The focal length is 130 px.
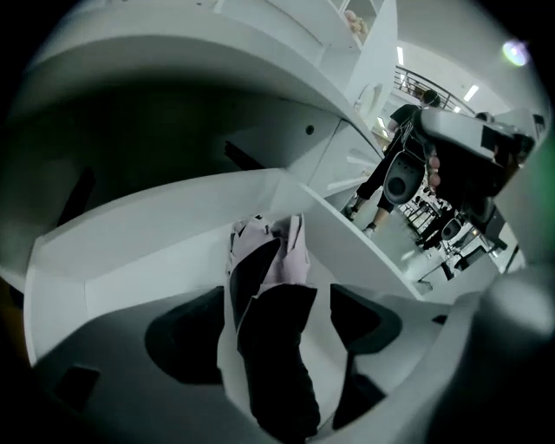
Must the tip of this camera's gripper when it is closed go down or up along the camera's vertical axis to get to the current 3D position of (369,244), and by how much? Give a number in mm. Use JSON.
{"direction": "up", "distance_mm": 27}

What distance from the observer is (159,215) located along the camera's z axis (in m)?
0.11

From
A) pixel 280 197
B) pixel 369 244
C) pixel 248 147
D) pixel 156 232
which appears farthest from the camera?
pixel 248 147

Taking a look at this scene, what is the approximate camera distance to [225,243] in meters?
0.17

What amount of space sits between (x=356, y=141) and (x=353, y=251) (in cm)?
19.0

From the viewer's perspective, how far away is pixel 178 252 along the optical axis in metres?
0.14

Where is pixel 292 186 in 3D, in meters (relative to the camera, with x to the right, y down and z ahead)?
(0.023, -0.056, 0.196)

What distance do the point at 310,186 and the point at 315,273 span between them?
0.14m

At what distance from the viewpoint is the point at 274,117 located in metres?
0.20

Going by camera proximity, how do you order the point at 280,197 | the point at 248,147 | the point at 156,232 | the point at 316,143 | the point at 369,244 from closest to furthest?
the point at 156,232 → the point at 369,244 → the point at 316,143 → the point at 280,197 → the point at 248,147

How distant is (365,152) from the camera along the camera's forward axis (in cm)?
25.6

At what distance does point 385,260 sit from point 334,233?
0.241 ft

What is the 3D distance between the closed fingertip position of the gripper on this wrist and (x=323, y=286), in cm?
9.7

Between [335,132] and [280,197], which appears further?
[280,197]

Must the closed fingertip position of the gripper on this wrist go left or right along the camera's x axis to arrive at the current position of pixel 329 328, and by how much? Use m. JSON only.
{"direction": "right", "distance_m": 0.059}

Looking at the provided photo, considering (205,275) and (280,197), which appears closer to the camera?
(205,275)

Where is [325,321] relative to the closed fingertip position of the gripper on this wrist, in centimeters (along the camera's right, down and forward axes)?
(5.4, 7.5, 3.3)

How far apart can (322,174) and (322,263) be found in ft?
0.48

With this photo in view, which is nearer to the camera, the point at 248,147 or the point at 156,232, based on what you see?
the point at 156,232

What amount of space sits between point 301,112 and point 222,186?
0.528ft

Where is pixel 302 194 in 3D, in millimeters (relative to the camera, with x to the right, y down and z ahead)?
(36, -42, 187)

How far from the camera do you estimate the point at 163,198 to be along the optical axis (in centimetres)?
10.2

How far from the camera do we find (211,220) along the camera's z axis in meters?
0.16

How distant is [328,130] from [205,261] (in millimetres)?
233

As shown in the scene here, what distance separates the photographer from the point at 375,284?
0.464 ft

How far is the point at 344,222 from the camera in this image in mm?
155

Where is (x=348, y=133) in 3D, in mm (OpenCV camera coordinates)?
(102, -132, 155)
